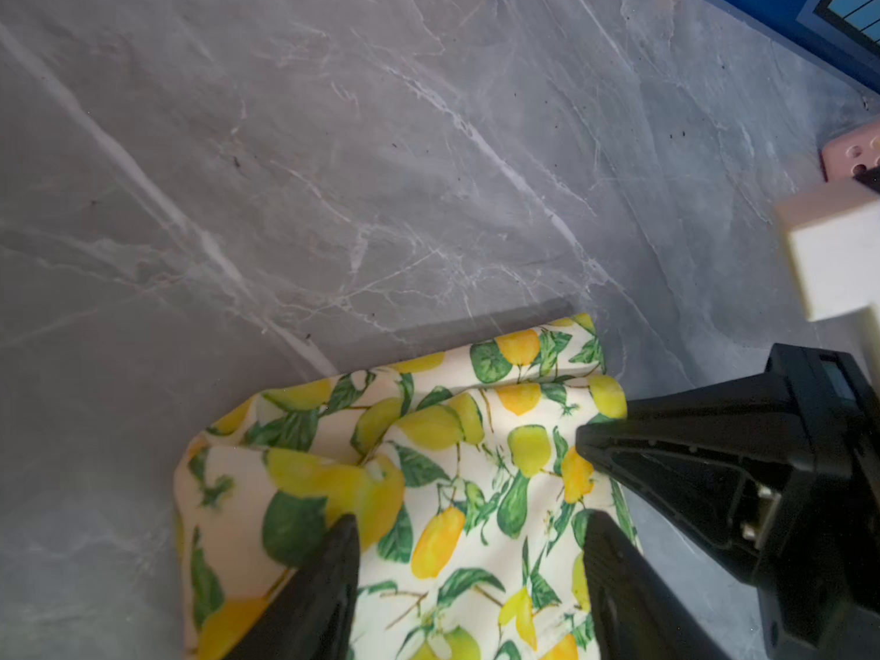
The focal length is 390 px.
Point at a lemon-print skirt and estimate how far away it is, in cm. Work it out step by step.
Position in the image: (433, 445)
Edge pixels: (175, 519), (618, 488)
Apparent span = sqrt((618 - 175)**2 + (519 - 488)**2) = 444 px
Real span ~ 16.1 cm
Distance from the camera = focal length * real span / apparent span = 390 * 16.1 / 444 = 14.1 cm
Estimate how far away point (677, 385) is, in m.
0.231
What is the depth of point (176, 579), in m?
0.119
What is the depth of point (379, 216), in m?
0.161
